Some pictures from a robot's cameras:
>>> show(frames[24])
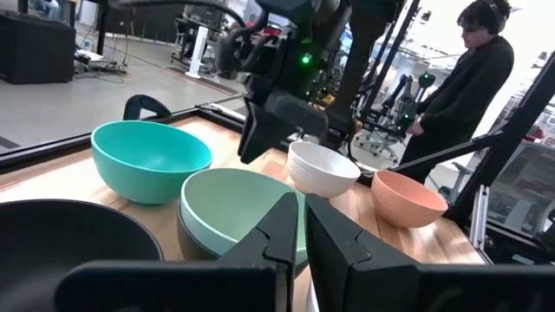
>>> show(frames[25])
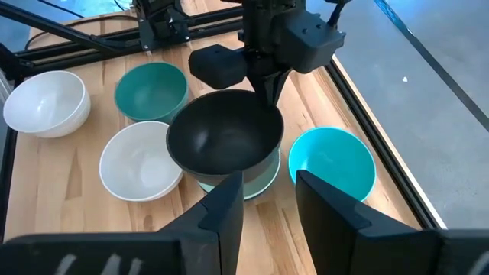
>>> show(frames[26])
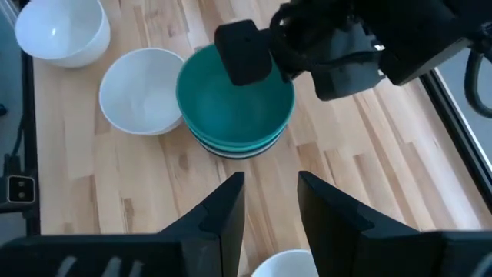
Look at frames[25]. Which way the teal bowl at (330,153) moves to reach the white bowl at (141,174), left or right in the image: left.
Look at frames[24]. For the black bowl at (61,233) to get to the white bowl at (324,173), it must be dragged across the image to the right.
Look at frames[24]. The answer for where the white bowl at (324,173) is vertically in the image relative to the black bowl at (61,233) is up.
